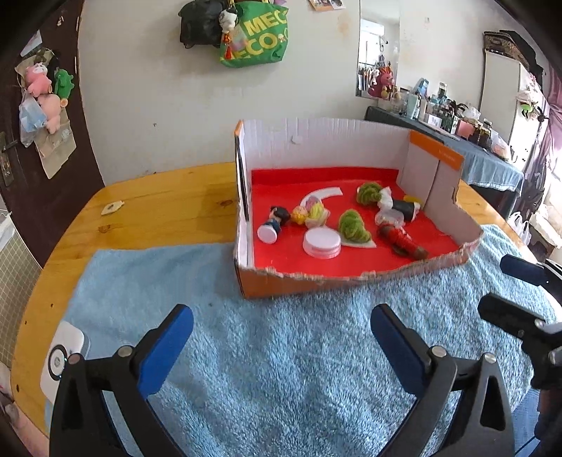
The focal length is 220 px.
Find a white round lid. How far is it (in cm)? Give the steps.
Location: (322, 242)
Edge pixels: (302, 242), (341, 242)
Span in pixels = 341 − 302 = 39 px
Physical span ≈ 3.9 cm
Distance from the camera = focal length × physical span / span in pixels = 220 × 3.9 / 39 = 22.0 cm
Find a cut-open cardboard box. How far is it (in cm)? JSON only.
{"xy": [354, 135], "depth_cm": 29.1}
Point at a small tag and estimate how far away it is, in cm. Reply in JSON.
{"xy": [111, 206], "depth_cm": 32.2}
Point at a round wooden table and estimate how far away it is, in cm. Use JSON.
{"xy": [158, 203], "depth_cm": 32.0}
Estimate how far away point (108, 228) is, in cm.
27.4
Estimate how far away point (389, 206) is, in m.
0.264
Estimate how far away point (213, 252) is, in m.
0.228
